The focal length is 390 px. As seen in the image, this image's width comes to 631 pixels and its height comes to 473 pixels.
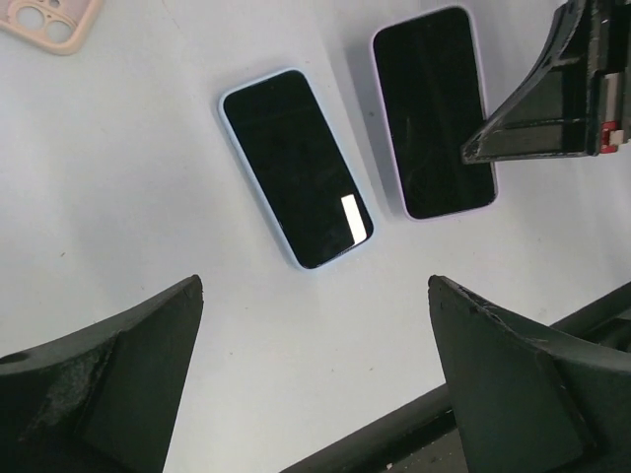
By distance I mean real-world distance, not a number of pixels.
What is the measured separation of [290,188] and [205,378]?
6.20 inches

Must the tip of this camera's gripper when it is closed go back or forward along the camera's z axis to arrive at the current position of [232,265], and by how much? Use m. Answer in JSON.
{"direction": "forward", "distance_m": 0.145}

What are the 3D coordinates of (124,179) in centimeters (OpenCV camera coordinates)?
(-13.8, -4.3, 27.3)

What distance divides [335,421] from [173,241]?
19.6cm

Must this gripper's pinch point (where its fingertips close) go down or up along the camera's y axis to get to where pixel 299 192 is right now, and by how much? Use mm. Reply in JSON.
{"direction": "up", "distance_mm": 54}

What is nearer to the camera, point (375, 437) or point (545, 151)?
point (545, 151)

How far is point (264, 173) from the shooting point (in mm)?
290

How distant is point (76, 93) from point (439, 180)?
28.3cm

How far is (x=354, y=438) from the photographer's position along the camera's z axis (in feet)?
1.066

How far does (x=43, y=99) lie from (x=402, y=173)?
0.880ft

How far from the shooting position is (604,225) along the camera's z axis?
1.331 feet

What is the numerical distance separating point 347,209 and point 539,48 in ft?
0.878

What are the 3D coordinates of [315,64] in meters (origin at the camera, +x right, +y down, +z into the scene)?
(-0.003, -0.143, 0.314)

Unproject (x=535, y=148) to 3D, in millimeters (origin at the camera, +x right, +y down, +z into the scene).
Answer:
(160, -67, 281)

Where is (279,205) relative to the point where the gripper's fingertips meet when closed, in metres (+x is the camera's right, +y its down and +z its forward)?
(-0.028, -0.044, 0.144)

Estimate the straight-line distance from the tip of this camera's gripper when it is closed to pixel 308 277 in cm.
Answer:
16.3

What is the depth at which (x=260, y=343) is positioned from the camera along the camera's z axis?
0.987ft

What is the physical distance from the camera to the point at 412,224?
339 millimetres

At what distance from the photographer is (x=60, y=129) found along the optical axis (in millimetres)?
261

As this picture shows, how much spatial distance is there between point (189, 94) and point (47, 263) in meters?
0.155

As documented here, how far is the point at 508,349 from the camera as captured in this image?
86 mm

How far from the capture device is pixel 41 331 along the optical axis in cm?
25.8

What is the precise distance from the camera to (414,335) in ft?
1.116

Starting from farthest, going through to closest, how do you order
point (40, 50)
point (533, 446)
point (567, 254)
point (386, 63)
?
point (567, 254)
point (386, 63)
point (40, 50)
point (533, 446)

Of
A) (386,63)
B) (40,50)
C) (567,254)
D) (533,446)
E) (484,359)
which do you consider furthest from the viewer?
(567,254)

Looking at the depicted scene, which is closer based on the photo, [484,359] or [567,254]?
[484,359]

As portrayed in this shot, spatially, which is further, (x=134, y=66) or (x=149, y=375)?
(x=134, y=66)
